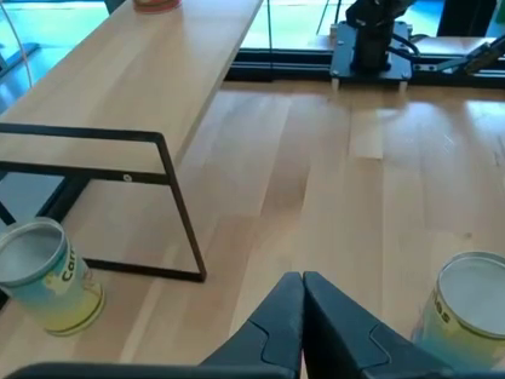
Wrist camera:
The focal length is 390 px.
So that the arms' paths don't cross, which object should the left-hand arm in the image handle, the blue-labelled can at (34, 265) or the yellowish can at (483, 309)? The blue-labelled can.
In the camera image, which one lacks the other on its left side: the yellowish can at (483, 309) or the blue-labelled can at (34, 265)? The blue-labelled can.
